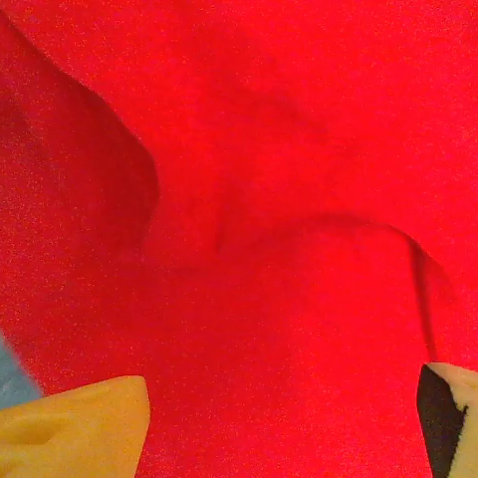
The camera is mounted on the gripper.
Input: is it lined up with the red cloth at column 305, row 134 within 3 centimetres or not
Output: no
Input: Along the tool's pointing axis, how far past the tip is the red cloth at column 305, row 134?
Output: 0.060 metres
